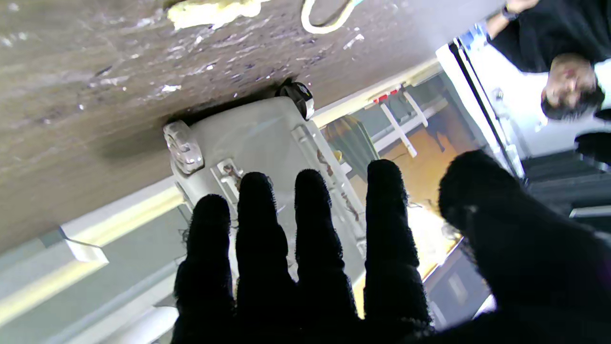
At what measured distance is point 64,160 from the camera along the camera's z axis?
0.766 ft

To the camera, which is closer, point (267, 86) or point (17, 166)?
point (17, 166)

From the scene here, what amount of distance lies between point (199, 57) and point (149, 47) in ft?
0.148

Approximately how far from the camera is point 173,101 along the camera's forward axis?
248mm

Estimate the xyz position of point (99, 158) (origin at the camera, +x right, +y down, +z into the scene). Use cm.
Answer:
(-21.2, -1.8, 27.0)

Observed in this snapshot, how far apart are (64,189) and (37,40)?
0.792 feet

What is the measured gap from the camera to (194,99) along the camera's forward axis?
26.6 centimetres

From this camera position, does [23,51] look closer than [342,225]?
Yes

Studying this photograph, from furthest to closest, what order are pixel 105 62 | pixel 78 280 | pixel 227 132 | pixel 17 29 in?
pixel 78 280 > pixel 227 132 > pixel 105 62 > pixel 17 29

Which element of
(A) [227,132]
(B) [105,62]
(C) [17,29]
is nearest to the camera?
(C) [17,29]

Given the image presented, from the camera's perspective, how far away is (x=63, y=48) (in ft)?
0.429

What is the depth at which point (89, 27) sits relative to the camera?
0.129 m

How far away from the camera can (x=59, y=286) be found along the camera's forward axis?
0.425 m

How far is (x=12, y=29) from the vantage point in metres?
0.108

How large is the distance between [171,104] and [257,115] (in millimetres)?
107

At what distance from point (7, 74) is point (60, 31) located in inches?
1.42

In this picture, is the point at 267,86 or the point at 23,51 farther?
the point at 267,86

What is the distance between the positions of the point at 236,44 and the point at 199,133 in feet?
0.389

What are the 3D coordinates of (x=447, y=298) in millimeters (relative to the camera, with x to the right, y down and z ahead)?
(413, 350, 742)

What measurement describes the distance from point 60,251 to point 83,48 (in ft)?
1.510

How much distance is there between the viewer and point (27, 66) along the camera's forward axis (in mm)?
128

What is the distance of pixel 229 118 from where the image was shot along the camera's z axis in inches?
12.33

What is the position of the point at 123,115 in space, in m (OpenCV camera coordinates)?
(-0.152, -0.052, 0.219)
